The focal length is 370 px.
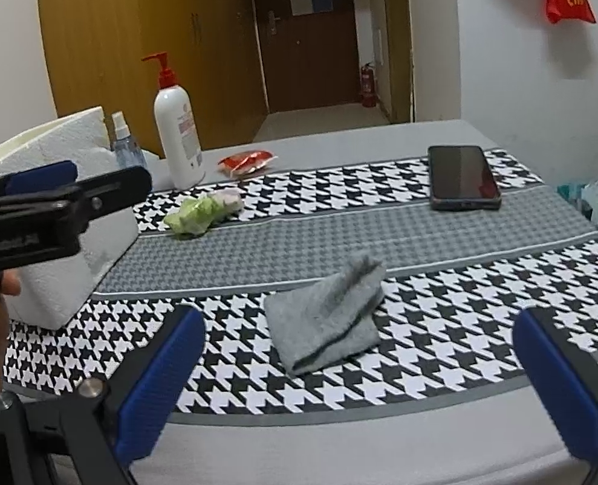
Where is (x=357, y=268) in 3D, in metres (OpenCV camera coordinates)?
(0.041, 0.018, 0.257)

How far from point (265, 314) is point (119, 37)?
155.9 centimetres

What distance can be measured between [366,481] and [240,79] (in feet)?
10.22

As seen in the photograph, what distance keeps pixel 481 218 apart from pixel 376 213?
0.11 metres

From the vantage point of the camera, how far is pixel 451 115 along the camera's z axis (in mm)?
1406

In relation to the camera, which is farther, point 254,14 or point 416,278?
point 254,14

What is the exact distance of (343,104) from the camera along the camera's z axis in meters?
3.82

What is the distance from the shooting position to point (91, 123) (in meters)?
0.33

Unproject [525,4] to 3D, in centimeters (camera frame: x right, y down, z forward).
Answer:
(83.8, -90.1, 99.5)

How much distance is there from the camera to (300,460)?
0.591ft

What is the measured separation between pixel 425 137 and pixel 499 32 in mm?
975

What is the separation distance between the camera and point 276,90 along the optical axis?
12.405 feet

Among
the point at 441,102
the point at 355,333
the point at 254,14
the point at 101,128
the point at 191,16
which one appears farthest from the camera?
the point at 254,14

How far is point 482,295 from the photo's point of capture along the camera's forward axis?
25.4cm

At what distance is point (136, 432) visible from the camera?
73mm

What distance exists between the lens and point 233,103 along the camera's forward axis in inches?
104.30

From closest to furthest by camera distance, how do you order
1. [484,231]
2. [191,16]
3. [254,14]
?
[484,231] < [191,16] < [254,14]

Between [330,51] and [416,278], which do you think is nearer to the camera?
[416,278]

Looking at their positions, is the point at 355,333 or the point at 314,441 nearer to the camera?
the point at 314,441

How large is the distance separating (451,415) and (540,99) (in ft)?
4.98

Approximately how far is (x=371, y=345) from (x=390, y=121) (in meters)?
3.11

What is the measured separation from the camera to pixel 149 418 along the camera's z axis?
8.0 cm

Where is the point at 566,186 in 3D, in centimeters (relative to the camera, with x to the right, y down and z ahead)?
(122.0, -23.4, 136.9)
